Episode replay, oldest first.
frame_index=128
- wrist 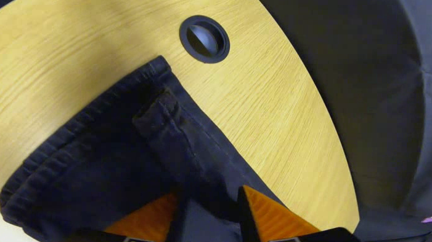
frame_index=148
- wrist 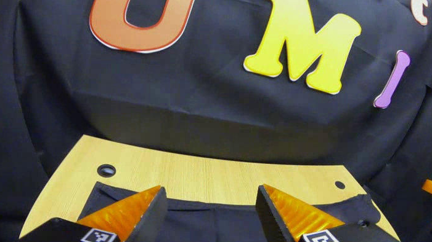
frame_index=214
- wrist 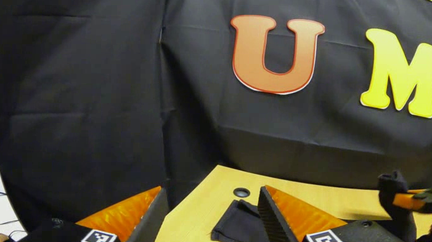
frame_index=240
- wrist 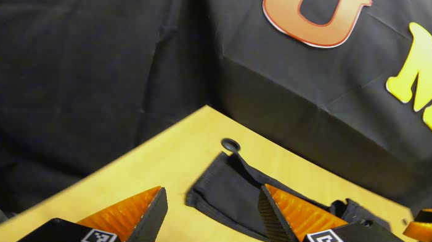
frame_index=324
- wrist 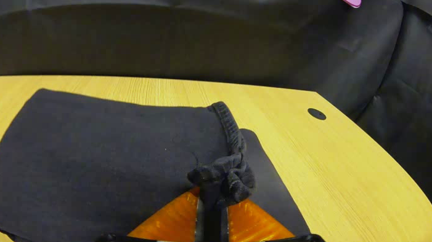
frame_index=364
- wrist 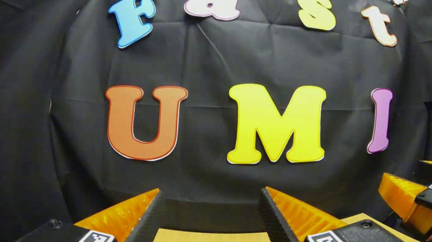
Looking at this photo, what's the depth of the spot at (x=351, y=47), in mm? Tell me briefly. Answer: It's 647 millimeters away.
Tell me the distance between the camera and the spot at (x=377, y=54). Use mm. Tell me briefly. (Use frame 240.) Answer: Approximately 389 millimeters.
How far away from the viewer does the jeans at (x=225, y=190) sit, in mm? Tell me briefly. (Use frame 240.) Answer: The depth is 332 millimeters.
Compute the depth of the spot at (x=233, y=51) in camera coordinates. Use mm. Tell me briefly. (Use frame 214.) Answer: 647 millimeters from the camera.
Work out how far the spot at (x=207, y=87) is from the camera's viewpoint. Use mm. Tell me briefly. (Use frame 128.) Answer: The camera is 174 millimeters from the spot at (x=207, y=87).
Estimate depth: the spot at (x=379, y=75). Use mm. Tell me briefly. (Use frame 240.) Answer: The depth is 405 millimeters.
